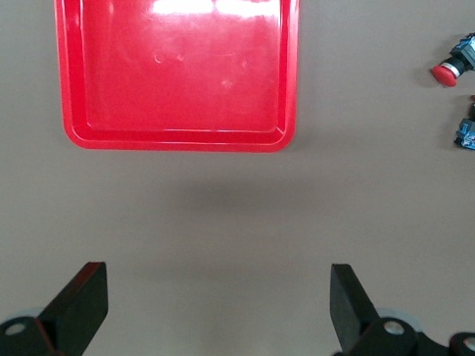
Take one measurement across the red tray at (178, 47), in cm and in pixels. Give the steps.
Actual span ≈ 32.8 cm
Edge pixels: (59, 53), (296, 55)
Span in the image = √((296 - 59)² + (55 - 53)²) = 237 px
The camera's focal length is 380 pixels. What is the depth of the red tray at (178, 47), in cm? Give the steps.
Depth = focal length · actual span / span in the image = 380 · 32.8 / 237 = 52.6 cm
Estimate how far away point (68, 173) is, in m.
0.588
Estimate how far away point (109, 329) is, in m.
0.638
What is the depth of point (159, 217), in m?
0.599
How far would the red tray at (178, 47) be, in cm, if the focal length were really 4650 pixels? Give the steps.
Depth = focal length · actual span / span in the image = 4650 · 32.8 / 237 = 643.5 cm
